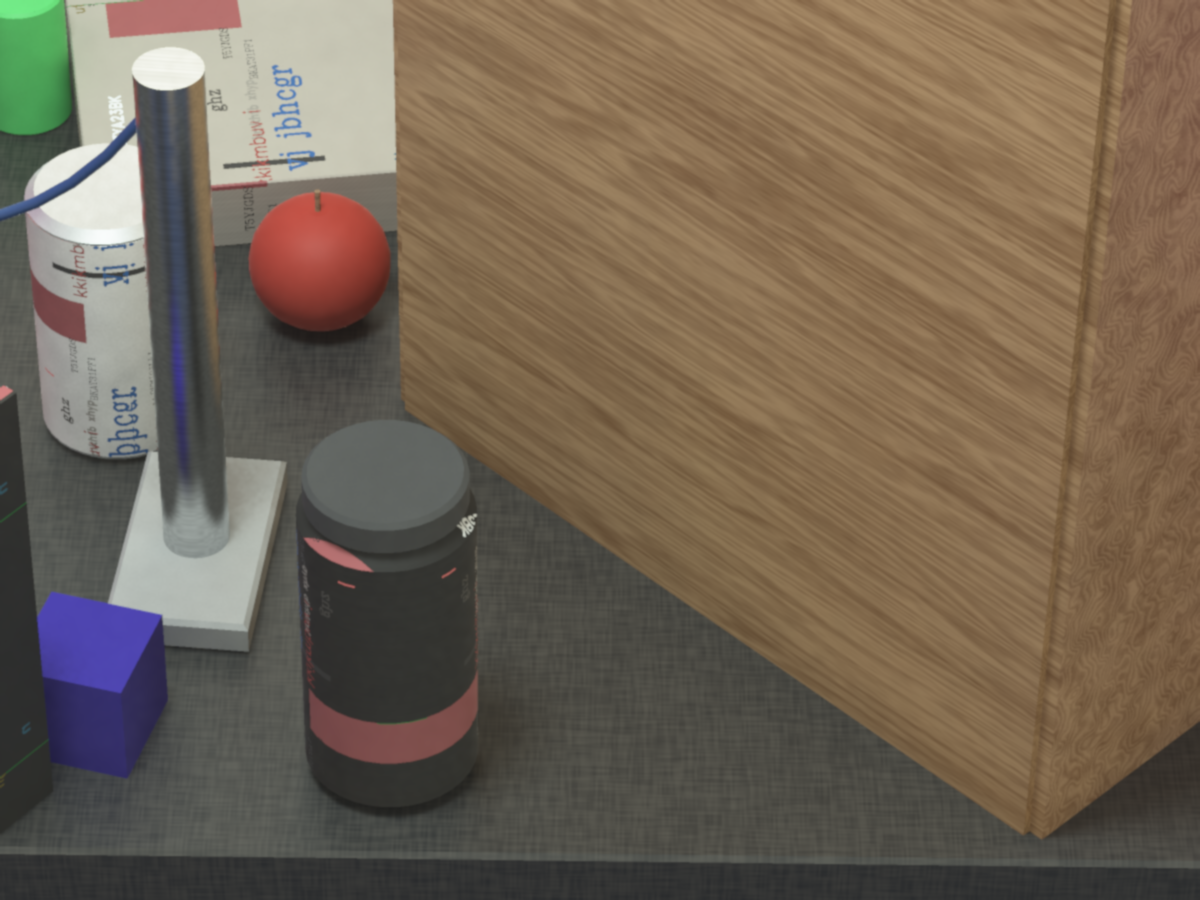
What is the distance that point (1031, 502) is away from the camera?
166.4 centimetres

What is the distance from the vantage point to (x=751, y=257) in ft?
5.641

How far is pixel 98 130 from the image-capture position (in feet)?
6.695

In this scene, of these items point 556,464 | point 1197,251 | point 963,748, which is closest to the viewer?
point 1197,251

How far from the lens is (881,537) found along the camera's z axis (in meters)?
1.742

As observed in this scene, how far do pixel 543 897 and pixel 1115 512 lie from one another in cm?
27.4

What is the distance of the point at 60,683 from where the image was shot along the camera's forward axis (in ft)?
5.766

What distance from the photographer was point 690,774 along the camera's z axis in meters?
1.787

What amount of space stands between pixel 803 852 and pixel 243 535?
0.905 feet

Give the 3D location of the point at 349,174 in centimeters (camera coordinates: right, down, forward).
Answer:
(-11.0, -12.1, 201.9)

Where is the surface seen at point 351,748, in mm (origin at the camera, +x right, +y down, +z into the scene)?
(-95, 114, 1747)

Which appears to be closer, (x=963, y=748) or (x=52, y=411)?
(x=963, y=748)

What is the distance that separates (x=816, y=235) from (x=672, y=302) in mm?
103

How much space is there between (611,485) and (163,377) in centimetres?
19.2

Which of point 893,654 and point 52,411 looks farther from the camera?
point 52,411

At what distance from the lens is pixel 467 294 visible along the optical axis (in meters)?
1.874

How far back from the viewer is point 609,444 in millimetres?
1848
